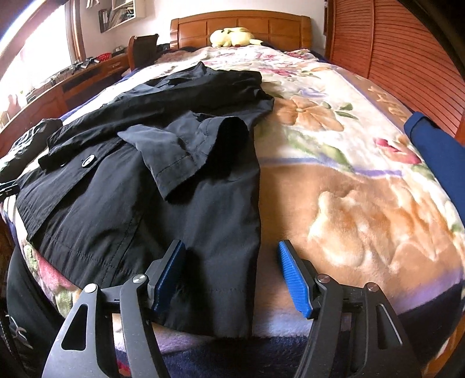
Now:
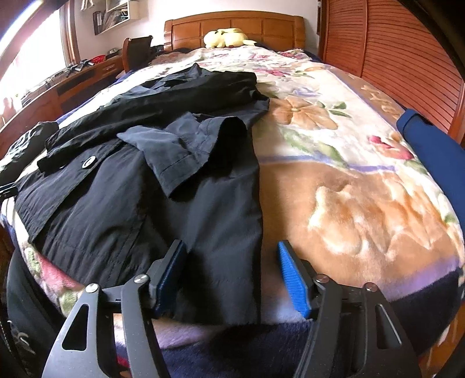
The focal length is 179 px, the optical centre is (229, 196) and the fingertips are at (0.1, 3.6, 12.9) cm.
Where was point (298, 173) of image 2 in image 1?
[301, 177]
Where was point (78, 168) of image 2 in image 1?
[77, 167]
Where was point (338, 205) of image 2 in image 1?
[341, 212]
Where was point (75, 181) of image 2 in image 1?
[74, 180]
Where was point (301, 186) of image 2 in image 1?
[304, 191]
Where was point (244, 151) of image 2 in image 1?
[244, 153]
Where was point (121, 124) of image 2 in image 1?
[121, 123]
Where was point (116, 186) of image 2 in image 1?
[114, 186]
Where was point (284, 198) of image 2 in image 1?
[285, 204]
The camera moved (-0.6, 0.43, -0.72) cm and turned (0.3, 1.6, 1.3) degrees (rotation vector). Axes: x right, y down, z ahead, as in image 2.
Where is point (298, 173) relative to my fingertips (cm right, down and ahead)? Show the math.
Same point in image 1: (301, 177)
Lens distortion: small
Without the rotation = (301, 177) rotated by (-0.3, -1.6, -1.3) degrees = (295, 177)
Disparity in y = 177 - 173 = 4 px, too small to triangulate
Depth: about 18.5 cm
Right of the camera: about 7.6 cm
Down from the camera: about -2.5 cm
From the fingertips = (right, down, depth) - fingertips = (7.6, -2.5, 18.5) - (0.1, 3.6, 12.9) = (7.5, -6.1, 5.6) cm
Between the fingers? no
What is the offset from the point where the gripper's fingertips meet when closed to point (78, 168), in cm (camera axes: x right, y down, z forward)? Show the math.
Same point in image 1: (77, 167)
Lens distortion: too large to triangulate
Depth: about 19.4 cm
Right of the camera: about -22.6 cm
Down from the camera: about -4.2 cm
From the fingertips = (right, down, depth) - fingertips = (-22.6, -4.2, 19.4) - (0.1, 3.6, 12.9) = (-22.7, -7.8, 6.5) cm
Between the fingers? no
